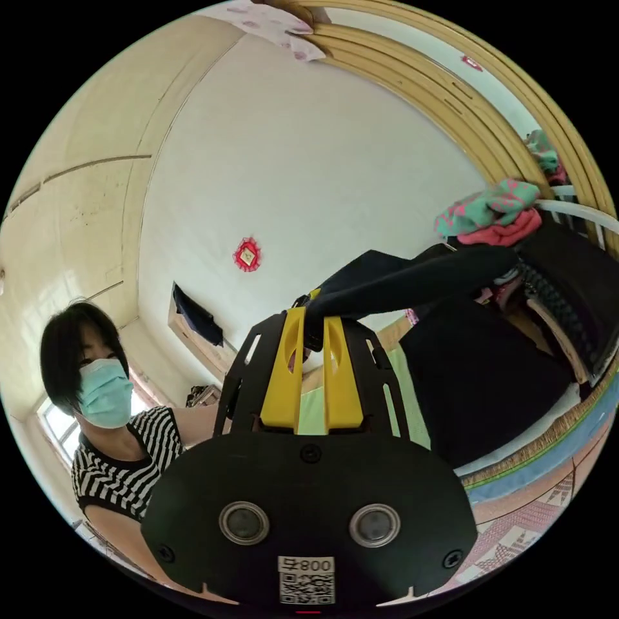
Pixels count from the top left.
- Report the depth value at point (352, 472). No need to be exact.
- 4 centimeters
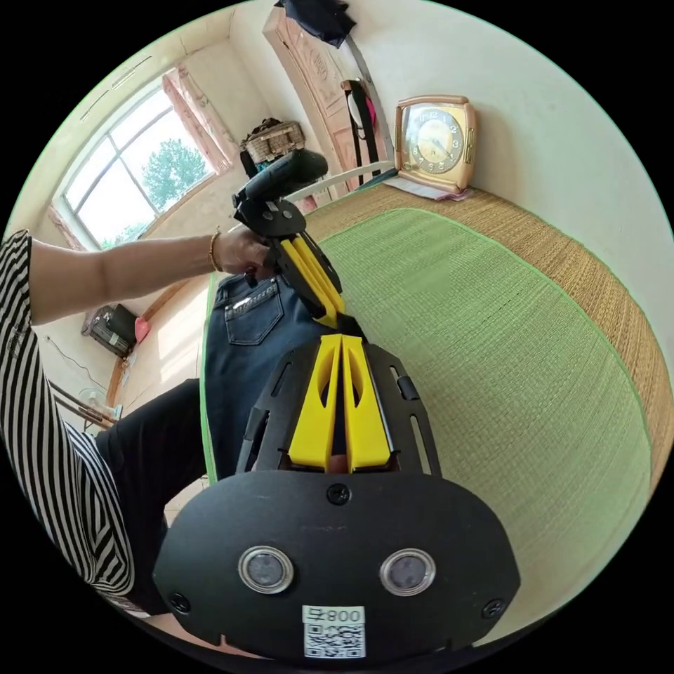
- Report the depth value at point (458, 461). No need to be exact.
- 18 centimeters
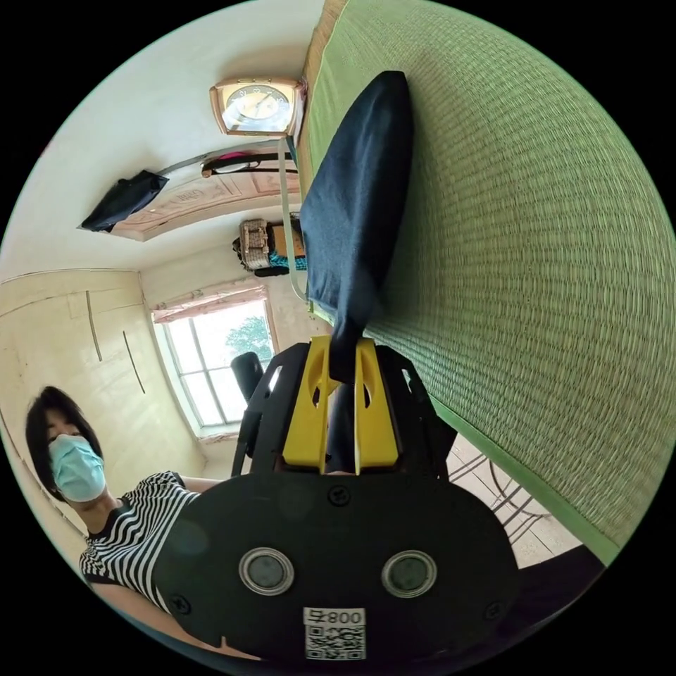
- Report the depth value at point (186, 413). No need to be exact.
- 304 centimeters
